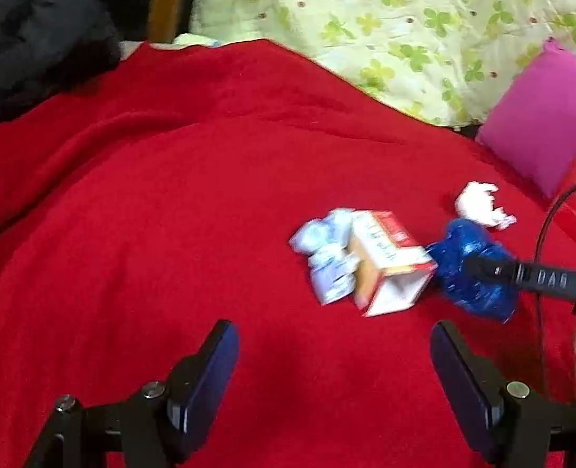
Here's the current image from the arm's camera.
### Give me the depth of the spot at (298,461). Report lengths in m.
0.150 m.

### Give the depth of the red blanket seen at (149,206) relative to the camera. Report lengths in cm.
29.2 cm.

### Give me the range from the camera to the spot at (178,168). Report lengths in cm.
34.7 cm.

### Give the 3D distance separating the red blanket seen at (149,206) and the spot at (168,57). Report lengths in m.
0.376 m.

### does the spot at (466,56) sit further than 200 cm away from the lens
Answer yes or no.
No.

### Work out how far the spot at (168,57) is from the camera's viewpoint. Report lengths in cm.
50.5 cm.

